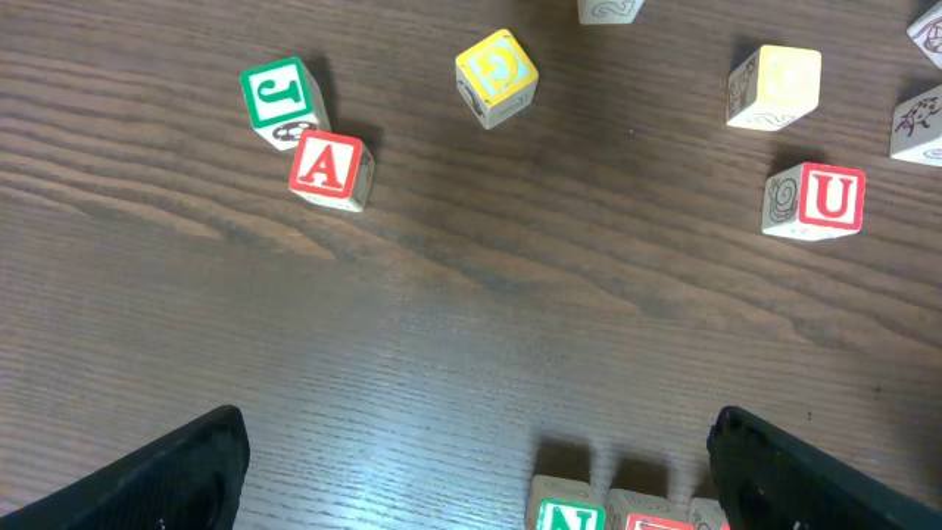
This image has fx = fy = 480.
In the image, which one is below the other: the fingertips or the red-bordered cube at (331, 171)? The fingertips
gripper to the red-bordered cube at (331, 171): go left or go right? Left
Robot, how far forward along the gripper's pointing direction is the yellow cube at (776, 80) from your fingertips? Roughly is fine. 7 in
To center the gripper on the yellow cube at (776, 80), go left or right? Right
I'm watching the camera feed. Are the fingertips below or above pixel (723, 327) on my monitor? Below
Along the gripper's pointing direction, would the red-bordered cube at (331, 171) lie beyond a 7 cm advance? Yes
